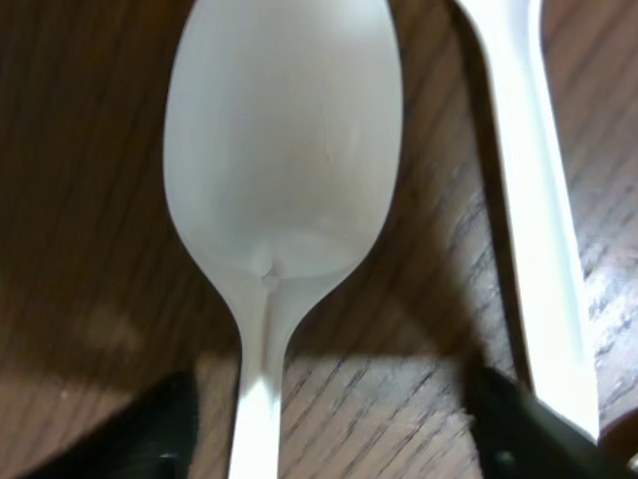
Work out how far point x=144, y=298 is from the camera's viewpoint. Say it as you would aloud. ninety millimetres
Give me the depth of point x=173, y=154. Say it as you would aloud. seventy-eight millimetres
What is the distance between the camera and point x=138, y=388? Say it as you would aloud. ninety-eight millimetres
